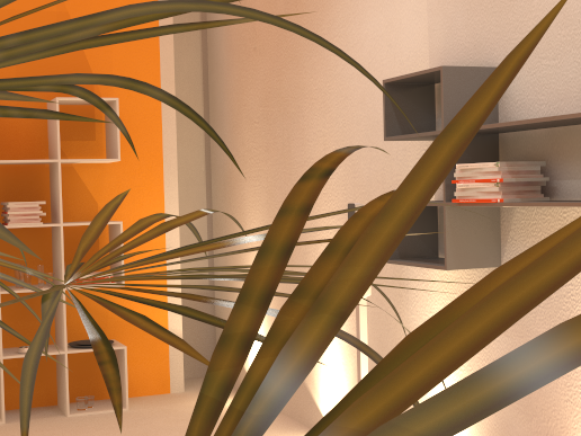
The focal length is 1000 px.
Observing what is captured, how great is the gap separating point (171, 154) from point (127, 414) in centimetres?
179

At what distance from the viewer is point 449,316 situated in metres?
0.79

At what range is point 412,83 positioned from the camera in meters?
4.35

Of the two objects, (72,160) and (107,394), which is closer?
(72,160)

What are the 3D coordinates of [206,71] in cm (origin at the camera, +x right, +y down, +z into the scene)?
(-63, -110, 749)

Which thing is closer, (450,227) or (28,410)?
(28,410)

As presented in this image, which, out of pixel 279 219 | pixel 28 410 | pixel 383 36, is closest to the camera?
pixel 279 219

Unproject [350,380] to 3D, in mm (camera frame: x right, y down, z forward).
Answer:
(318, 857, 5273)

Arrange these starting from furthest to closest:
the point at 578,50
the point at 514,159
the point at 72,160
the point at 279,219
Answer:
the point at 72,160 > the point at 514,159 > the point at 578,50 > the point at 279,219

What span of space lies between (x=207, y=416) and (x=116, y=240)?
887mm

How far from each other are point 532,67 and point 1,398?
12.9ft

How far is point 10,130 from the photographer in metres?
6.46

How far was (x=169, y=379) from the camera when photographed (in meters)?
6.90

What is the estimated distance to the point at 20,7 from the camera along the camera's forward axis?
6.48 m

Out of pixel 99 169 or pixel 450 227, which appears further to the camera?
pixel 99 169

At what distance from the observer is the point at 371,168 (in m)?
4.98

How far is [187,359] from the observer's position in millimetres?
7467

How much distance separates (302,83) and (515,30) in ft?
6.70

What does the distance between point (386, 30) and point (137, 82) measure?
3702 millimetres

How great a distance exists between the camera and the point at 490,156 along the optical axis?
395 cm

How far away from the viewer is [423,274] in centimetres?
453

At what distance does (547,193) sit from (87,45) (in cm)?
289

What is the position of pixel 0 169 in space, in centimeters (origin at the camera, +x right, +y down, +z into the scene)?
(-188, -31, 644)
